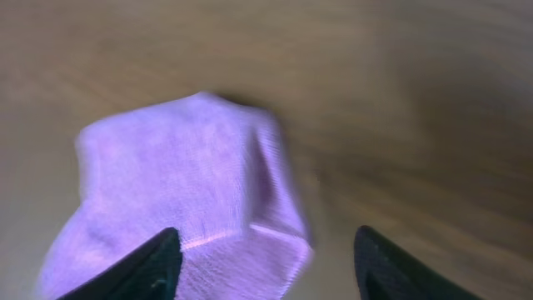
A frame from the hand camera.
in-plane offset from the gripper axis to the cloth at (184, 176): left 6.4 centimetres / down 3.7 centimetres
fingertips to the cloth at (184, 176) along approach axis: 11.3 centimetres
